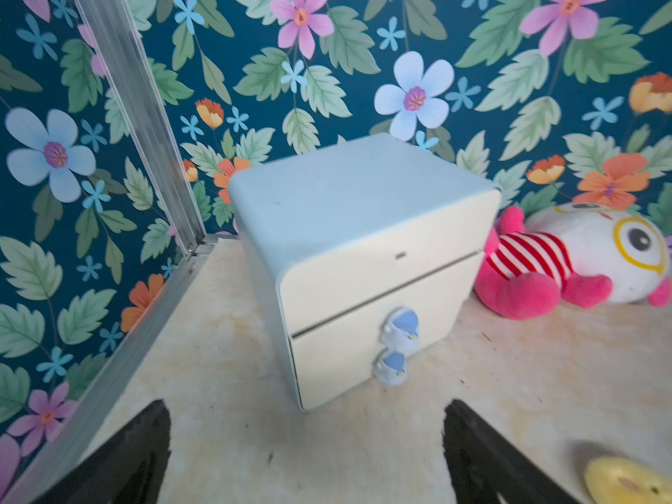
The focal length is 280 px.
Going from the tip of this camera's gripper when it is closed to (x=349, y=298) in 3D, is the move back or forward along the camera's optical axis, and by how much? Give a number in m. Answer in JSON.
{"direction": "forward", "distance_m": 0.091}

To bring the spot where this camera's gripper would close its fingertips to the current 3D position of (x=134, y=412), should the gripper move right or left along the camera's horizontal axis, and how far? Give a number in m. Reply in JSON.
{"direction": "left", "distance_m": 0.188}

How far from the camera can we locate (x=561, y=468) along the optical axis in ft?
0.714

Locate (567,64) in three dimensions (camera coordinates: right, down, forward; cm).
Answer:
(23.5, -17.9, 30.5)

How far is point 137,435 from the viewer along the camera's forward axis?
7.0 centimetres

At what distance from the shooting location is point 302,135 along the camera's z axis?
36.9 cm

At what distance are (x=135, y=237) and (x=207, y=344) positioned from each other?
0.624 feet

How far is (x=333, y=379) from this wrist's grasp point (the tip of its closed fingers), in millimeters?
147

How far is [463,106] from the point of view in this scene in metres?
0.334

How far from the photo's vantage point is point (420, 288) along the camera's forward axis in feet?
0.717

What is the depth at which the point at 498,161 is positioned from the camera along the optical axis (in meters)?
0.364

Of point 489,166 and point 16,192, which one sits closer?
point 16,192

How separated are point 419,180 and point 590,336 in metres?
0.250

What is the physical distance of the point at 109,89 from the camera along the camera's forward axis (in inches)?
12.95

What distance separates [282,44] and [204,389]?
1.162 ft

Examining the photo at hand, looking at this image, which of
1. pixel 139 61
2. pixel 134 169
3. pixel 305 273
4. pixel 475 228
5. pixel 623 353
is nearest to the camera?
pixel 305 273

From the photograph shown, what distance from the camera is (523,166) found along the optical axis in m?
0.366

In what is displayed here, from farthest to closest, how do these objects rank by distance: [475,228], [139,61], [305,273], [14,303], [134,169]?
[134,169] > [139,61] > [14,303] > [475,228] > [305,273]

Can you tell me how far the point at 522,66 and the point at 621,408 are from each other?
1.018 feet

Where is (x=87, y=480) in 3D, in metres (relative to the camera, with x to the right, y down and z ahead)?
(-0.053, 0.045, 0.056)

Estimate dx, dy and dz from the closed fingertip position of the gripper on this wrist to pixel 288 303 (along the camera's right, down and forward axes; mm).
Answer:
(-21, -22, 67)

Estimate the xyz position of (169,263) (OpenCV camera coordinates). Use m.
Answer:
(-0.271, 0.017, 0.440)

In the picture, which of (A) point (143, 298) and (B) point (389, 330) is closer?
(B) point (389, 330)

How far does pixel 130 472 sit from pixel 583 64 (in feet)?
1.464

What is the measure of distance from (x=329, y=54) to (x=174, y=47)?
0.616 ft

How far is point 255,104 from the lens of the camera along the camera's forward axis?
35.3 centimetres
